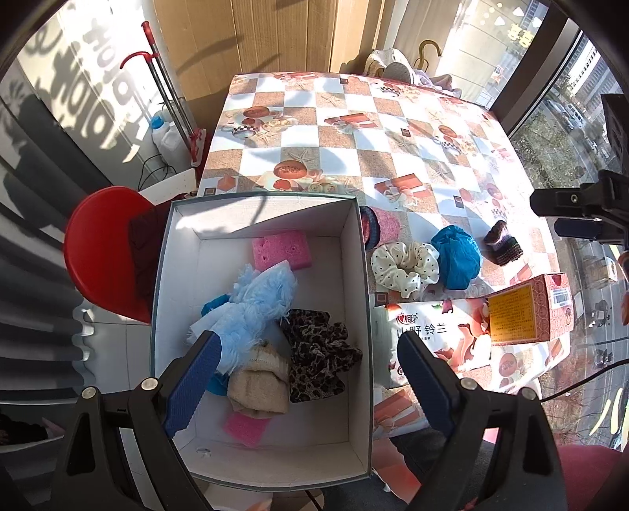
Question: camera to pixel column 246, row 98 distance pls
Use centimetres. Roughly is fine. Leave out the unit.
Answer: 42

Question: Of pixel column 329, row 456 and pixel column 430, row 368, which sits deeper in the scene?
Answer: pixel column 329, row 456

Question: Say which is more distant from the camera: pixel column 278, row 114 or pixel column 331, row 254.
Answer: pixel column 278, row 114

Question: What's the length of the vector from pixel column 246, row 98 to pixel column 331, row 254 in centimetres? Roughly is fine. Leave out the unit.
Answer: 40

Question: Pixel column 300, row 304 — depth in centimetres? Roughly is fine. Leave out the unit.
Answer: 30

